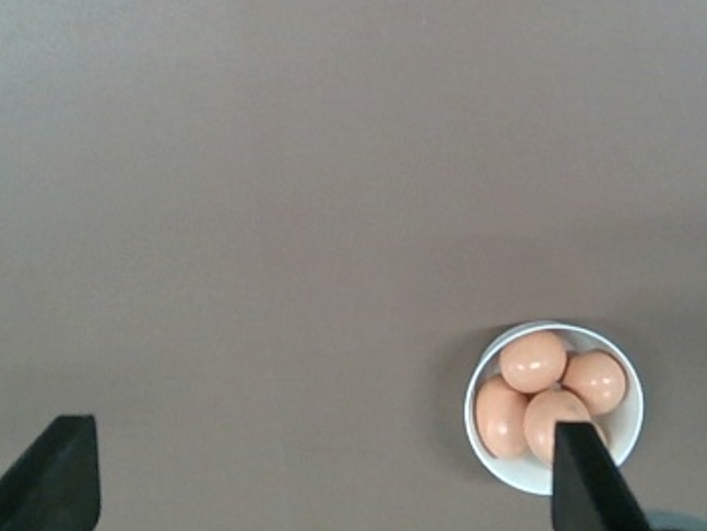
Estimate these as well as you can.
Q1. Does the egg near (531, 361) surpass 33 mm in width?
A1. Yes.

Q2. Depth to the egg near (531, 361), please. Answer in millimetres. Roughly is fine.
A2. ~504 mm.

